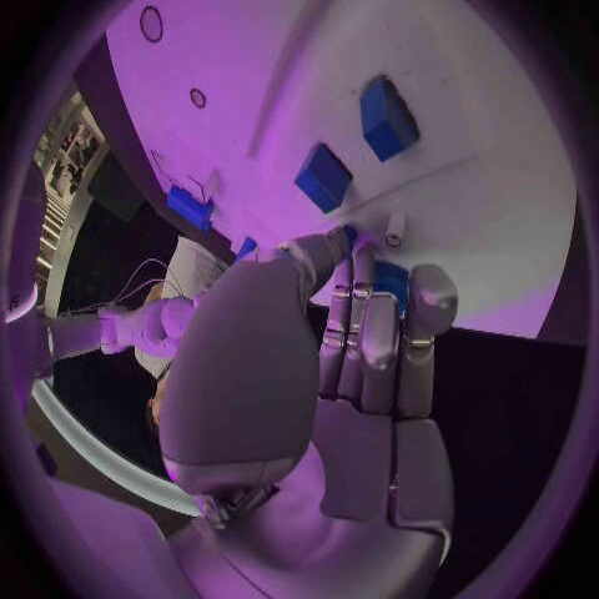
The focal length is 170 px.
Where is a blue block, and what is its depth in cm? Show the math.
Location: (323, 177)
Edges: (306, 160), (342, 197)
Size in the image = √((342 - 306)² + (197 - 160)²) = 52 px
True size ≈ 2.3 cm
Distance = focal length · true size / size in the image = 170 · 2.3 / 52 = 7.5 cm
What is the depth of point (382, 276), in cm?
13.5
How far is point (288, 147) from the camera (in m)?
0.08
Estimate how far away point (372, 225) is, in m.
0.11
